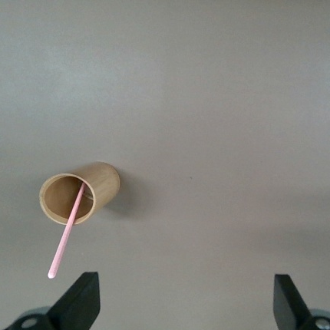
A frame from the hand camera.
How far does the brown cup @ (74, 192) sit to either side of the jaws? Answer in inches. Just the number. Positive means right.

-8.8

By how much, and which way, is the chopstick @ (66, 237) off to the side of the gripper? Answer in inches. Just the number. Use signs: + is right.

-7.3

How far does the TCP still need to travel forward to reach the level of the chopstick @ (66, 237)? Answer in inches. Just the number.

9.6

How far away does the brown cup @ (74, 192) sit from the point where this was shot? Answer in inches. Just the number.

20.4

